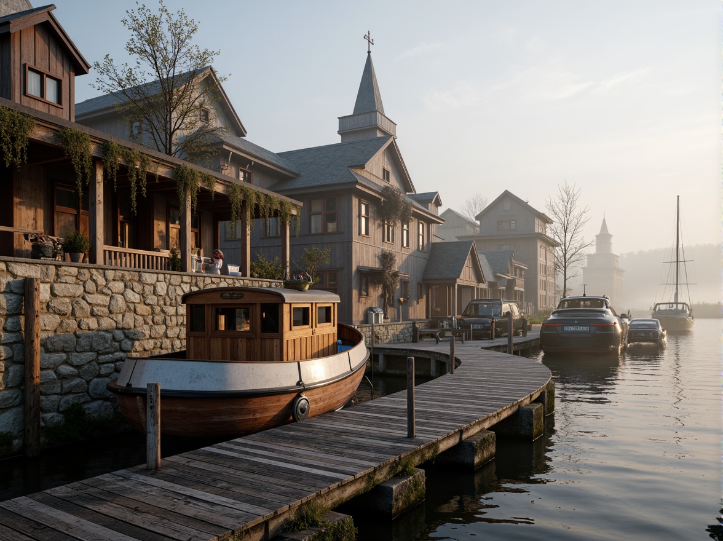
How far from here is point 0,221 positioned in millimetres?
12023

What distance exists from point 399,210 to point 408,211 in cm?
68

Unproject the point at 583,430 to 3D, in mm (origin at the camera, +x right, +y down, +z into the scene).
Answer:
(4494, 3226, 10906)

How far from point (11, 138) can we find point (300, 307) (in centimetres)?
606

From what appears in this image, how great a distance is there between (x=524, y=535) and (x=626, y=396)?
32.0 feet

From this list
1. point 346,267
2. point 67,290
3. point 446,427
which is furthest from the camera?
point 346,267

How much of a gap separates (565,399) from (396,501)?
30.0 feet

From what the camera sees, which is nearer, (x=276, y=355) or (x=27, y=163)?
(x=276, y=355)

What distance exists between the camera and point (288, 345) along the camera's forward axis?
31.2 feet

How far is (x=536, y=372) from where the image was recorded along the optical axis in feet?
44.4

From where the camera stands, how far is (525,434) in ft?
33.5

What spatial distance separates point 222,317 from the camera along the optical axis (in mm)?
9852

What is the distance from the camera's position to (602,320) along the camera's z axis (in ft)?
62.1

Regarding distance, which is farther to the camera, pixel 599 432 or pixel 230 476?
pixel 599 432

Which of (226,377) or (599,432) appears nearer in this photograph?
(226,377)

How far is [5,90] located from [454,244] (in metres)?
24.9

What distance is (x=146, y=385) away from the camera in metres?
8.47

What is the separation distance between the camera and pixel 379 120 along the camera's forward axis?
3884cm

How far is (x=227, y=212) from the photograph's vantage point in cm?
1886

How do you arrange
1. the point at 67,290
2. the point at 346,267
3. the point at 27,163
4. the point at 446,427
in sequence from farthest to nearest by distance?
the point at 346,267 → the point at 27,163 → the point at 67,290 → the point at 446,427

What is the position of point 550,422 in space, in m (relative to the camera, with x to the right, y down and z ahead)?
(4.10, 3.30, 11.70)

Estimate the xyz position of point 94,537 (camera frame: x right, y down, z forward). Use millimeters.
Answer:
(-2185, 2190, 4422)

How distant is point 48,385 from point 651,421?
11939mm
